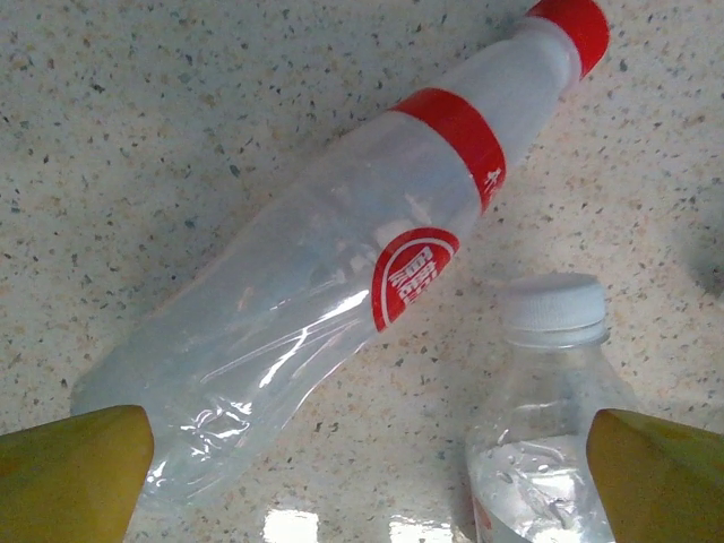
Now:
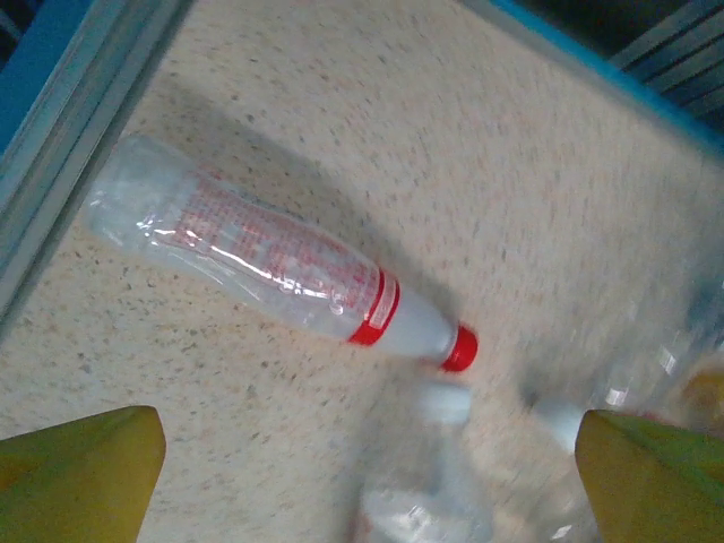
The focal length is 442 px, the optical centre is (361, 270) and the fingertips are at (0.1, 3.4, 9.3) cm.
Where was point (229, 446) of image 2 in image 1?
[287, 447]
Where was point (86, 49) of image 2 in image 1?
out of view
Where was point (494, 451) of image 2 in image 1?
[669, 369]
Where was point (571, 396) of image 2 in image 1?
out of view
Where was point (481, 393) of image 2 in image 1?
[629, 290]
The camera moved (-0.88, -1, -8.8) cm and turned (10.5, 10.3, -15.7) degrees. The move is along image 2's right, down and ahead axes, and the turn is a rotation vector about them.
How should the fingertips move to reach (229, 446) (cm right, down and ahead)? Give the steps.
Match in image 1: (287, 447)
Lens distortion: small
With the camera's turn undone = (287, 447) rotated by (-10.5, -10.3, 15.7) degrees = (125, 520)
Parallax in x = 125 - 229 = -104 px
Pixels from centre = 125 - 361 = -236 px
Depth = (focal length × move right - pixels from centre × move ahead) / parallax = (442 × (-0.88) - (-236) × (-8.8)) / (-104) = (-388.96 - 2076.8) / (-104) = -2465.76 / (-104) = 23.7 cm
Right of the camera = (x - centre x) × depth / focal length = (229 - 361) × 23.7 / 442 = -7.1 cm
Down from the camera = (y - centre y) × depth / focal length = (446 - 270) × 23.7 / 442 = 9.4 cm
From the fingertips = (right, down, depth) - fingertips = (-7.1, 9.4, 23.7) - (0.1, 3.4, 9.3) = (-7.2, 6.0, 14.4) cm
Is that point where the fingertips would close? no
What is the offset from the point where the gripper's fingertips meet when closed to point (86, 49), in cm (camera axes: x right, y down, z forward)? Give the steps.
Match in image 1: out of view, so can't triangulate
Depth ≈ 23.3 cm
Right of the camera ≈ -14.7 cm
Down from the camera ≈ -11.9 cm
From the fingertips = (right, down, depth) - fingertips = (-14.7, -11.9, 23.3) - (0.1, 3.4, 9.3) = (-14.8, -15.3, 14.0) cm
Is that point where the fingertips would close? no
